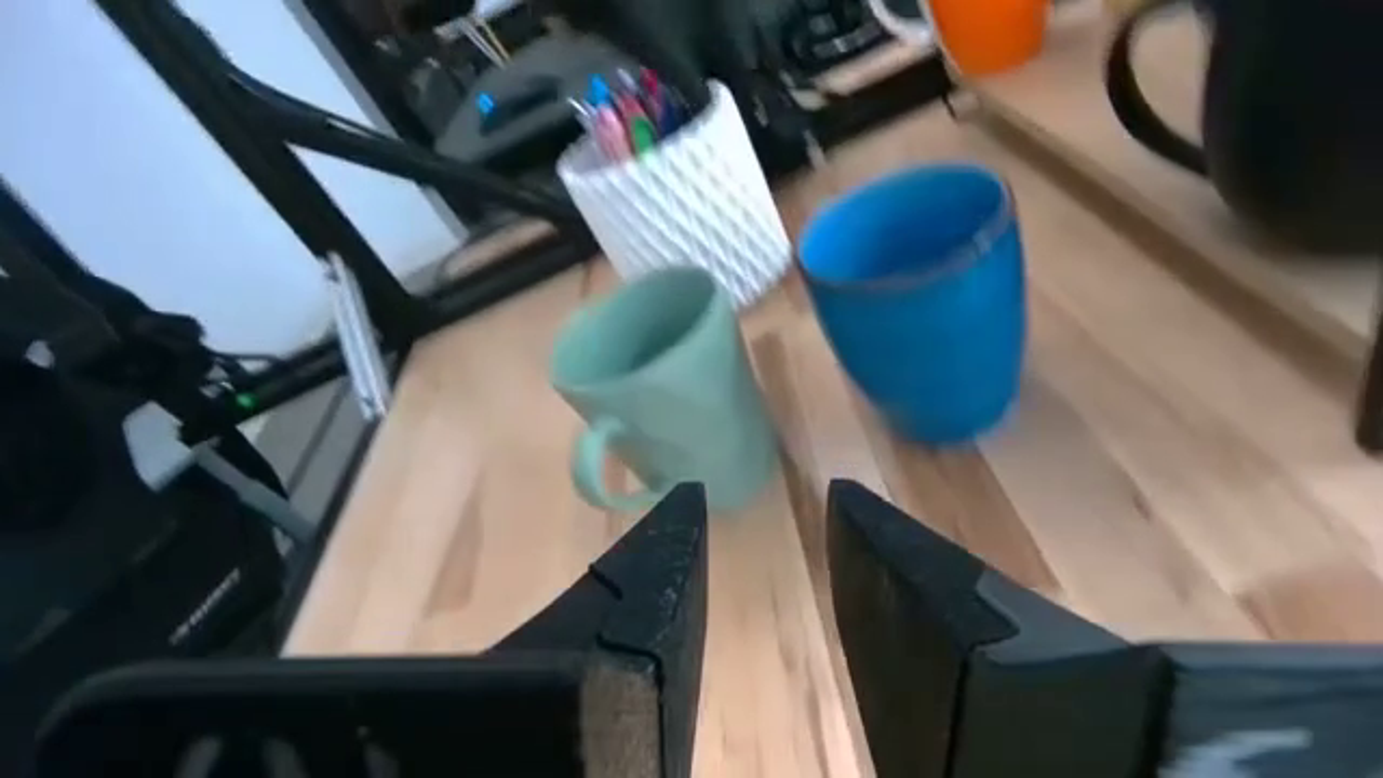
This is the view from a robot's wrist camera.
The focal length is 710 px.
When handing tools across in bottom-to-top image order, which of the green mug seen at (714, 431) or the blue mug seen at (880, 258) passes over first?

the green mug

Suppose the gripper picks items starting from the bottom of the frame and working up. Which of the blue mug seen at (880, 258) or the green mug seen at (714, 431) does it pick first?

the green mug

